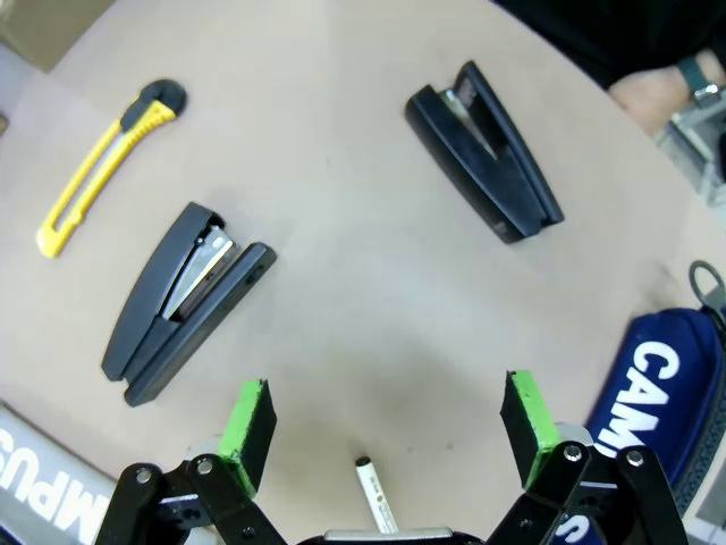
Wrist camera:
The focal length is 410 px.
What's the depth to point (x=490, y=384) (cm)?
25 cm.
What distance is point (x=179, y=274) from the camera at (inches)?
8 in.
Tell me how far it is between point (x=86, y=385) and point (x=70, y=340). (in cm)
3 cm.
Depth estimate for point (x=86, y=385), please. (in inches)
9 in.
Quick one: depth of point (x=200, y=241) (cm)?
22 cm.
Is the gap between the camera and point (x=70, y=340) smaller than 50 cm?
Yes.
